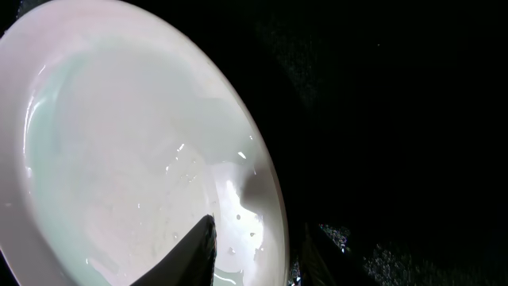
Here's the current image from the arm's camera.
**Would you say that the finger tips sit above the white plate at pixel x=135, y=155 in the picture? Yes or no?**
no

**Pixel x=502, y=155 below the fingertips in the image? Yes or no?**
no

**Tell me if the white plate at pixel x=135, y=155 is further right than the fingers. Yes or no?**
no

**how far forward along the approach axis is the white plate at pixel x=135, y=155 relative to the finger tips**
3.7 cm

